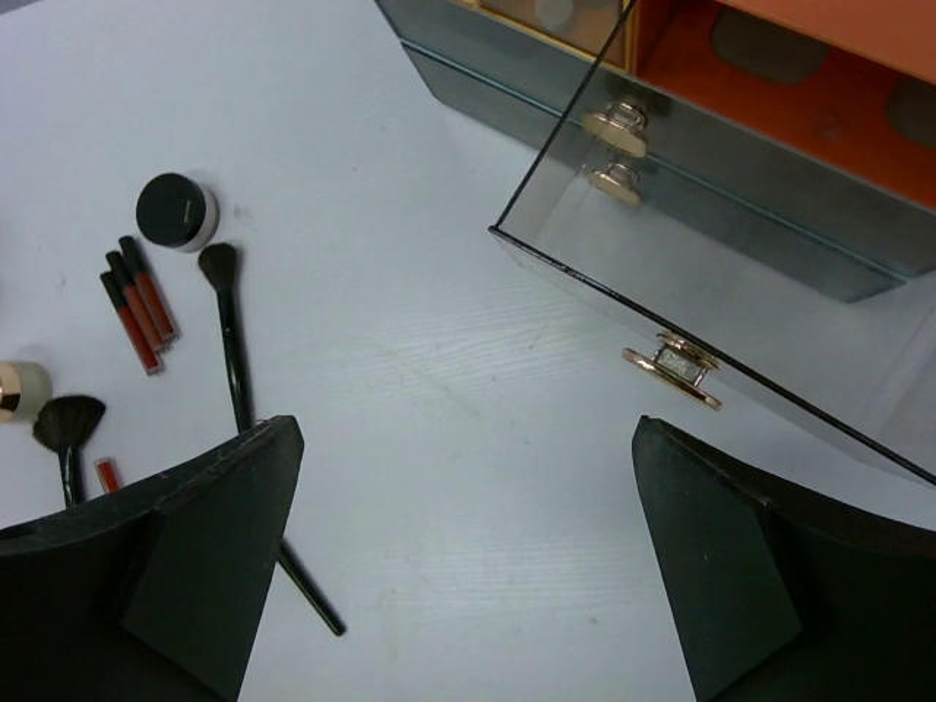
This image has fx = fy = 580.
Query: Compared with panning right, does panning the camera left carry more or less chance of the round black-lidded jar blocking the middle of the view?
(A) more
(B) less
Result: A
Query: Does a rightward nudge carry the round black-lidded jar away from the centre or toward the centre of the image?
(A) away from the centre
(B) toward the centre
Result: B
